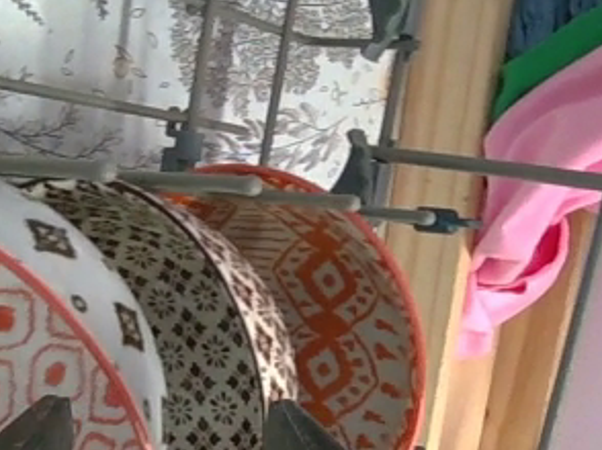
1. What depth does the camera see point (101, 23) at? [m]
0.28
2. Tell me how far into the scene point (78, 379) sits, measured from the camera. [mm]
189
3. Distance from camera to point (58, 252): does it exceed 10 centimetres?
yes
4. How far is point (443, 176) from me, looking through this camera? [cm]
46
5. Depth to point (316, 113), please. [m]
0.41
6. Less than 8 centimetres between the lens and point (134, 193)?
no
